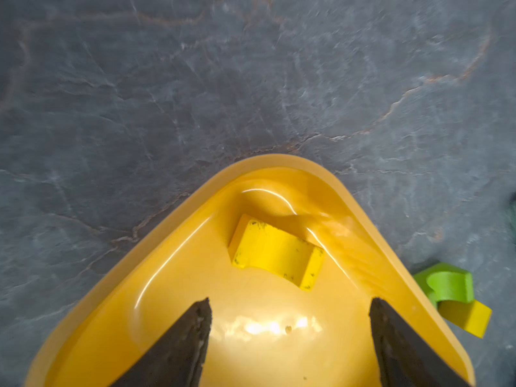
Question: From the camera, how far is the yellow building block seen at column 470, row 316?
Answer: About 20.6 centimeters

Question: Before I do anything, I need to know how wide the yellow building block seen at column 470, row 316 is.
Answer: About 2.5 centimeters

